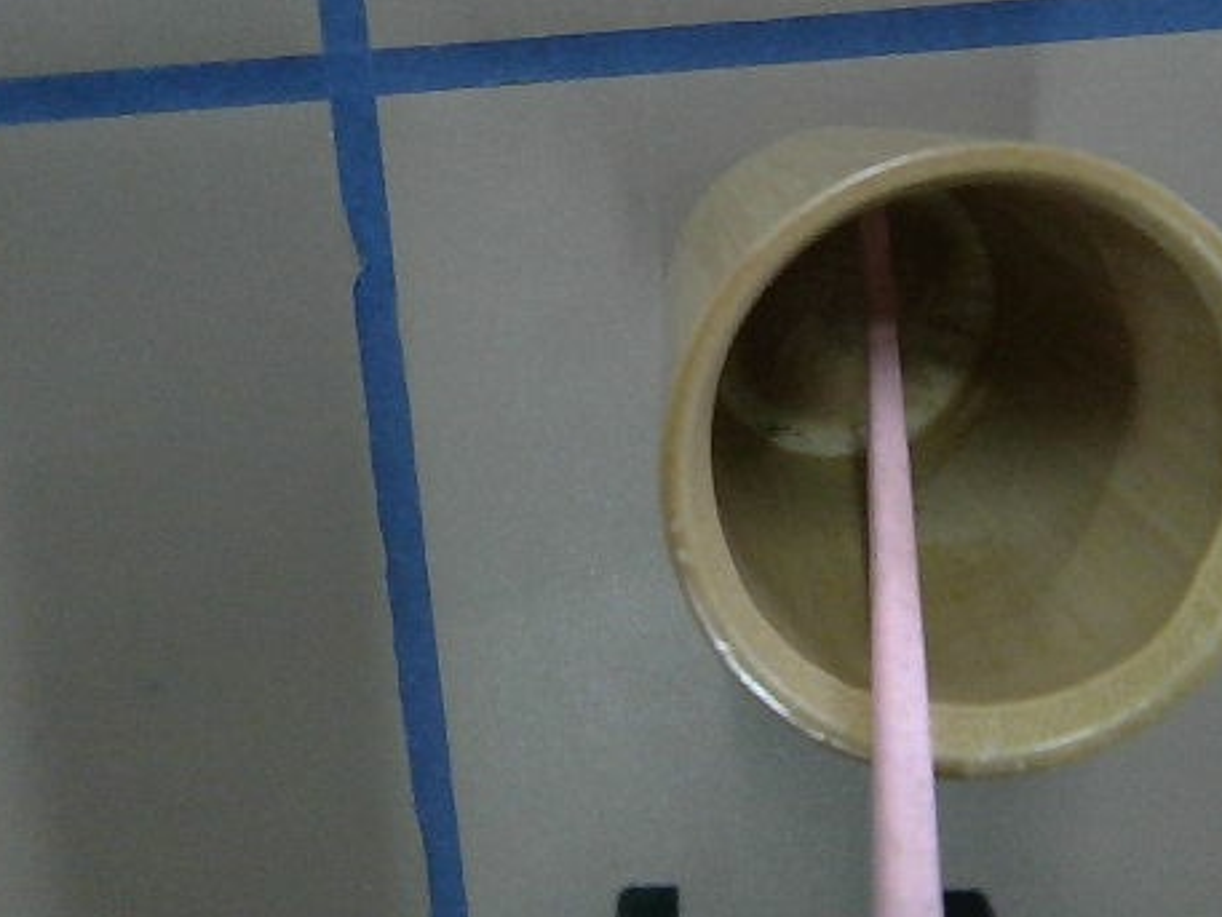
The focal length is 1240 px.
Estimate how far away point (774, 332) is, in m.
0.28
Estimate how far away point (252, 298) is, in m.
0.28
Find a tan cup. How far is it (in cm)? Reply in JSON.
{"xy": [1094, 503], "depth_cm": 20.5}
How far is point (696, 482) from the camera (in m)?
0.16
